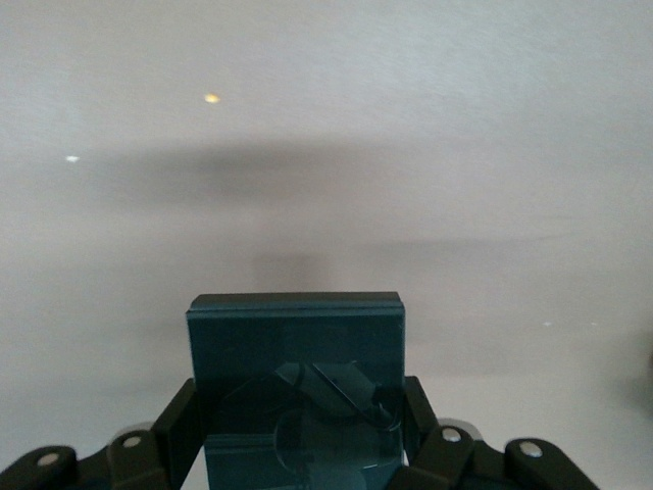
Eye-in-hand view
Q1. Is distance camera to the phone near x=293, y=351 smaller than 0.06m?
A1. No

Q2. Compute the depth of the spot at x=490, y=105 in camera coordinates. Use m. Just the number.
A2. 0.194

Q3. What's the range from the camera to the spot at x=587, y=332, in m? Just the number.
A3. 0.229

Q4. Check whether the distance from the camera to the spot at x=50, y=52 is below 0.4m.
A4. Yes

